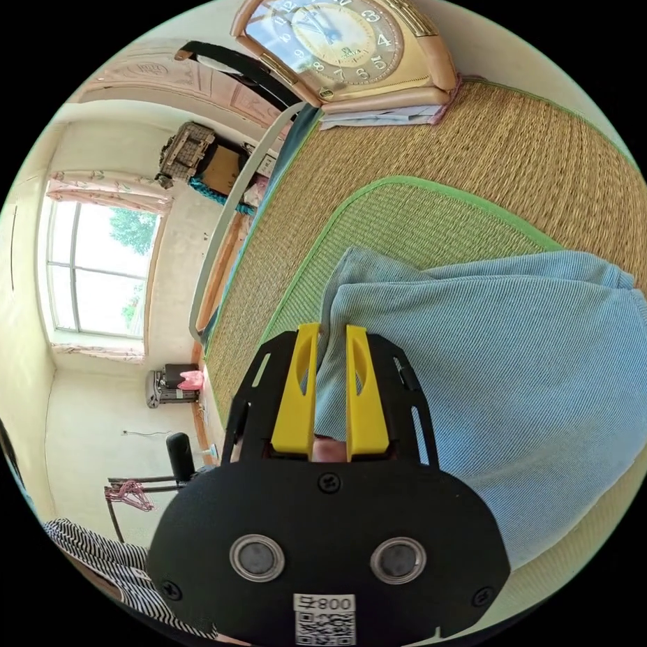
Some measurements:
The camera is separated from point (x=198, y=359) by 307 centimetres.
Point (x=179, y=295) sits 234 centimetres from the camera.
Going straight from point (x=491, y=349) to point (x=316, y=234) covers 28 centimetres.
